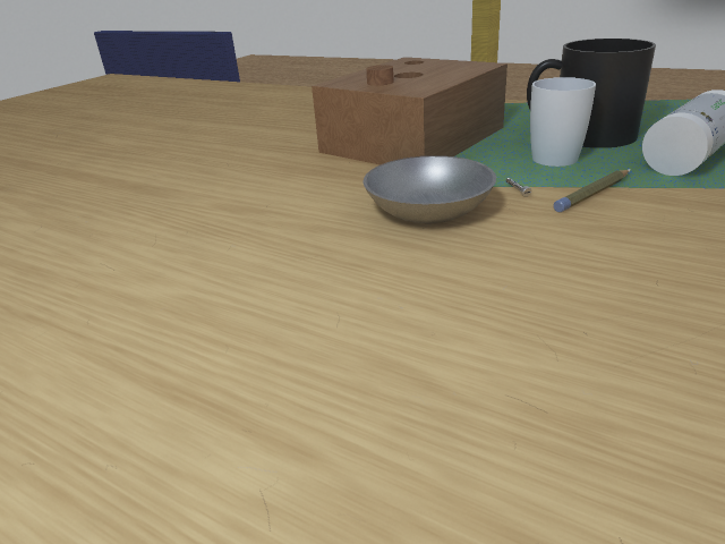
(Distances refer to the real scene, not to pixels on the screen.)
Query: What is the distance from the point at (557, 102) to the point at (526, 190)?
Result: around 10.3 cm
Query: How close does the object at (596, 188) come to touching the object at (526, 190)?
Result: around 3.3 cm
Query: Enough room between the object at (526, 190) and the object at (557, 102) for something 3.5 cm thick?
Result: yep
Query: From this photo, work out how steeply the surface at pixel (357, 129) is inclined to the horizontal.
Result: around 90°
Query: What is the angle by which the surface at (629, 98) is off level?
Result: around 90°
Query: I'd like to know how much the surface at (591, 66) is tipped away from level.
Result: around 90°
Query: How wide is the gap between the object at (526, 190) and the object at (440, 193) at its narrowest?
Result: around 3.9 cm
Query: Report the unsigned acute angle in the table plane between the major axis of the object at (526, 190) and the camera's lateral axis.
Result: around 73°
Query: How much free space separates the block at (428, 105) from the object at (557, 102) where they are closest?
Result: around 7.0 cm
